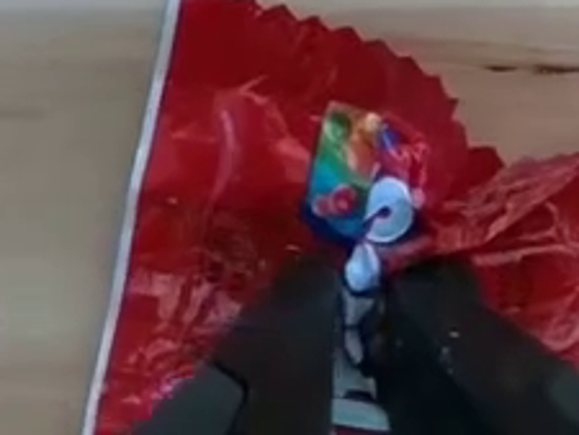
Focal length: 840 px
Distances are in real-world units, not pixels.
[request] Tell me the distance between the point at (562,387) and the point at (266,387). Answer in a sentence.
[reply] It's about 2.5 centimeters.
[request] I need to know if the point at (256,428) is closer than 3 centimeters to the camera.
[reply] nope
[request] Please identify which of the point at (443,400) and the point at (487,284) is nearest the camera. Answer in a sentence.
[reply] It's the point at (443,400).
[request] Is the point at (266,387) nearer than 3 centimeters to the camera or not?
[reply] nope
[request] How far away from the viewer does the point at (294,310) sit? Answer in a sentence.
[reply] The depth is 8.6 centimeters.
